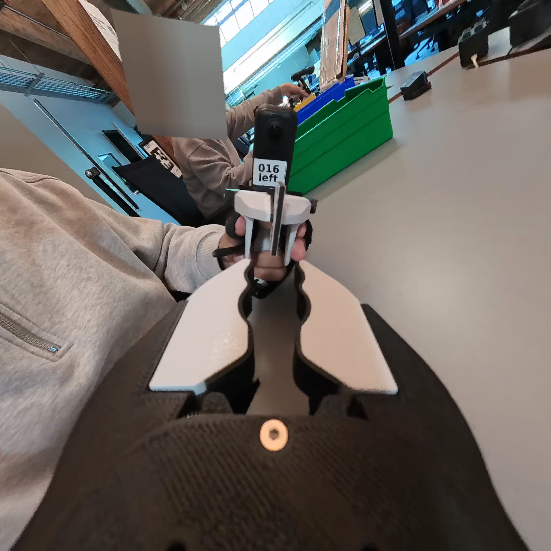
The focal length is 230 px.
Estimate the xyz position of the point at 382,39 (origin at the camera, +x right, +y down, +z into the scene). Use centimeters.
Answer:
(145.6, -322.0, 315.7)

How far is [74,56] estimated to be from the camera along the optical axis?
360.1 cm

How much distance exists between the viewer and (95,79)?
14.536ft

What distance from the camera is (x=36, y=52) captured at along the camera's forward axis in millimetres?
3425

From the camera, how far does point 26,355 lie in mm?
192

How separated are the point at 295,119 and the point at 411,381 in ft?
0.847

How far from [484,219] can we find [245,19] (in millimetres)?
7287

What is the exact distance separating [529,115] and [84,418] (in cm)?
46.6

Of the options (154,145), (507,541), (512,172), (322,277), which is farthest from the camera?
(154,145)

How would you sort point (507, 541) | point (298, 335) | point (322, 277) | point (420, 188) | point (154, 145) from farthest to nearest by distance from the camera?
1. point (154, 145)
2. point (420, 188)
3. point (322, 277)
4. point (298, 335)
5. point (507, 541)

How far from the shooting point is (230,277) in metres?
0.109

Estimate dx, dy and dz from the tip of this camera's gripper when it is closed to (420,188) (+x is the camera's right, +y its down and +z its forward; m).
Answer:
(0.183, -0.103, 0.146)

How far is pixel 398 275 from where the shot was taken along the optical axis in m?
0.214

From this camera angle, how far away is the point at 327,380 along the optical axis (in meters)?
0.067

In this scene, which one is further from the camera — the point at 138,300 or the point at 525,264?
the point at 138,300

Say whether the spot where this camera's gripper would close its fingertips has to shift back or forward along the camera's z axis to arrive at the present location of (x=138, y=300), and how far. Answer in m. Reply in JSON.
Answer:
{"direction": "forward", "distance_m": 0.161}

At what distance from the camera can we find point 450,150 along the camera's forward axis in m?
0.316

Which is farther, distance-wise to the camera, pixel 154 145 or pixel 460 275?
pixel 154 145

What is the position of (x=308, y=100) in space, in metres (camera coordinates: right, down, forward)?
(0.172, -0.926, 1.222)

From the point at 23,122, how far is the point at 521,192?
4.856 meters

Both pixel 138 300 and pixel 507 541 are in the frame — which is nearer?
pixel 507 541

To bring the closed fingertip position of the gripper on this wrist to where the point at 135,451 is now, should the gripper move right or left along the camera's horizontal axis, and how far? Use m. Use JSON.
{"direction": "left", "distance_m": 0.028}

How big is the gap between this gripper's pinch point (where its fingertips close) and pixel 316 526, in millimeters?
118

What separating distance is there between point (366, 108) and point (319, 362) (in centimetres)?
51.0

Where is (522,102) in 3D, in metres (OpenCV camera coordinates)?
(0.322, -0.227, 0.302)

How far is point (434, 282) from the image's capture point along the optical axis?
189 mm
